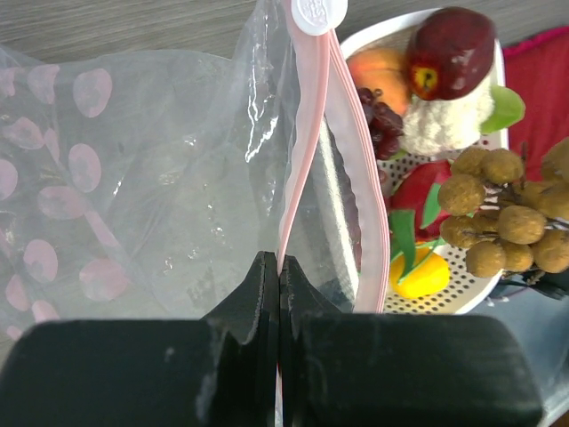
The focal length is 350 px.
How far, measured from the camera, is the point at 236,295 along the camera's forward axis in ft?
0.315

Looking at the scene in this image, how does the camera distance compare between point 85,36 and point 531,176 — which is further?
point 531,176

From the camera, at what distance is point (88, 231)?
13.26 inches

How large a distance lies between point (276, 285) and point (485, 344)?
0.076 metres

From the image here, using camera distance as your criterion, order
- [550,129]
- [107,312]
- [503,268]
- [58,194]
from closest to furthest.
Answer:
1. [503,268]
2. [58,194]
3. [107,312]
4. [550,129]

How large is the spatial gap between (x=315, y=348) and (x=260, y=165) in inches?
13.02

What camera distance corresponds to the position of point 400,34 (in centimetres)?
32.7

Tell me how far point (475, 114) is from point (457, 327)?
40.4cm

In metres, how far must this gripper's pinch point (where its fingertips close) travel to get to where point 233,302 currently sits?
0.060

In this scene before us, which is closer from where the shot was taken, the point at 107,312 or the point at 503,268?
the point at 503,268

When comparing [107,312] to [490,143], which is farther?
[490,143]

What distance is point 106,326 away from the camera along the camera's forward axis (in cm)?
3.4

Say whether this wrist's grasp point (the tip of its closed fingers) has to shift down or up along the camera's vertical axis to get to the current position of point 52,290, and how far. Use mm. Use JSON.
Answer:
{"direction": "down", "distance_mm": 54}

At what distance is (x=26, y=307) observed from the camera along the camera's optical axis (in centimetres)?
32.6

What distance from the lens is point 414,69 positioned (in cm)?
31.4

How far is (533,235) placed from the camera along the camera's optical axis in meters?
0.177

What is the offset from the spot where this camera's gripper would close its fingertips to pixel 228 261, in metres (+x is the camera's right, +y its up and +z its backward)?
(-0.059, -0.031, -0.230)

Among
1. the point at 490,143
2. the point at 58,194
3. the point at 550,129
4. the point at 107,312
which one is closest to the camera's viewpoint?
the point at 58,194

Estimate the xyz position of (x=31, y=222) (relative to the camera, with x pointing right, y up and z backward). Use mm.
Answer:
(-231, -7, -314)

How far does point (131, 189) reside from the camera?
342mm

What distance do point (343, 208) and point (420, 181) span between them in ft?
0.397

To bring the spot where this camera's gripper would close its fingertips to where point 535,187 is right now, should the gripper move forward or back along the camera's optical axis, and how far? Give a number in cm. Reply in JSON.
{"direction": "forward", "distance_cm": 3.6}

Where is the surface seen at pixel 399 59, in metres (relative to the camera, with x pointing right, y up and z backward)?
(0.113, 0.154, -0.342)

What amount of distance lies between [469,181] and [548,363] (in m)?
0.795

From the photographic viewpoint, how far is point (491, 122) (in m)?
0.380

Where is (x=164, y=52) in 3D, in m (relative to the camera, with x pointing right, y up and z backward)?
(-0.112, 0.152, -0.323)

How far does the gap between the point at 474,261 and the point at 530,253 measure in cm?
2.8
